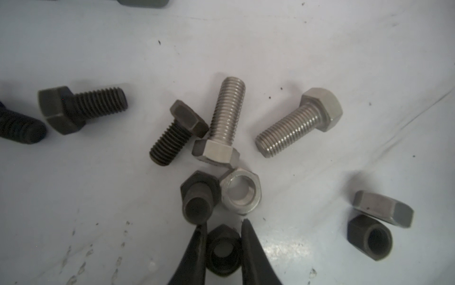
Sorting the black screw @ column 67, row 109 and the silver nut @ column 240, row 205 by pixel row counted from the top, smallest first, which ends up first in the list: the silver nut @ column 240, row 205 or the black screw @ column 67, row 109? Answer: The black screw
Suppose a gust pushed the black nut @ column 368, row 235 leftward in the camera's view. Would that bring it nearer to the silver nut @ column 240, row 205 side to side? Answer: Yes
Suppose the black nut @ column 368, row 235 is pushed on its right side, camera view. Does it slide toward the black screw @ column 67, row 109? Answer: Yes
If arms enter from the left and right edges of the photo and the nearer arm always does the grasp, should the right arm take the black screw @ column 67, row 109? Answer: No
